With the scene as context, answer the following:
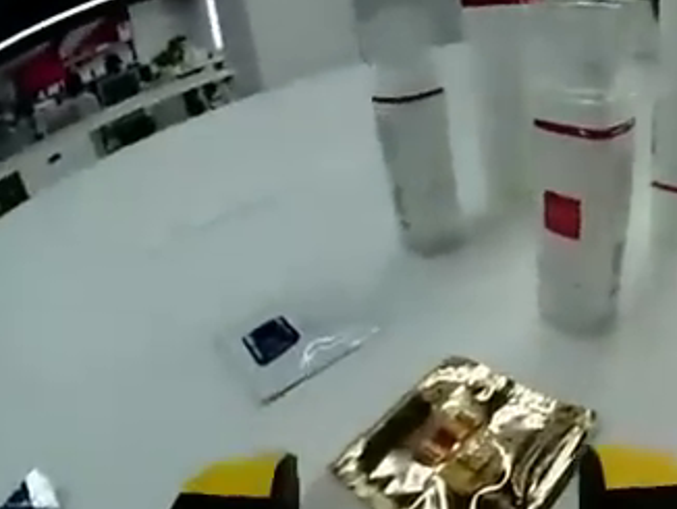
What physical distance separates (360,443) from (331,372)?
0.127ft

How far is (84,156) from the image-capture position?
183.8 centimetres

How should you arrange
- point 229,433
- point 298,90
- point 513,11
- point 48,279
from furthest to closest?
point 298,90, point 48,279, point 513,11, point 229,433

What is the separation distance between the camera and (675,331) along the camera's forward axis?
0.136m

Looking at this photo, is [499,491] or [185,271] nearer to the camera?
[499,491]

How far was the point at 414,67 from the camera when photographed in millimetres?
182

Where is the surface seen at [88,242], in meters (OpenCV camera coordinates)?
(-0.249, -0.012, 0.384)

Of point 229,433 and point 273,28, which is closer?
point 229,433

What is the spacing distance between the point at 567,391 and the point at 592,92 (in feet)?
0.332

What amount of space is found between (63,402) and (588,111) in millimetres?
266

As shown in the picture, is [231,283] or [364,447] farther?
[231,283]

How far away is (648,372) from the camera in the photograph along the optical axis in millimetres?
126

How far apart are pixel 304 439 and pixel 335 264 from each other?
0.111 meters

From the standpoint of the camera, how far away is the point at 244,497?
0.276ft

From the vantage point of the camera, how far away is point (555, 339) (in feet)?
0.508

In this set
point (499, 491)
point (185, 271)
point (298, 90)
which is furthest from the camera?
point (298, 90)

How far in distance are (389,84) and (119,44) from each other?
490.5 centimetres

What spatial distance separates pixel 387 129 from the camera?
197 mm

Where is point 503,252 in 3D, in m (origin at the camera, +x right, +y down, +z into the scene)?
(0.083, -0.001, 0.213)

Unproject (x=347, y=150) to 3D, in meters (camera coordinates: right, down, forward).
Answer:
(0.007, -0.097, 0.408)

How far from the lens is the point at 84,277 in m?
0.314

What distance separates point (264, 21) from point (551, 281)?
8.441ft

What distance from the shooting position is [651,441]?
0.342ft
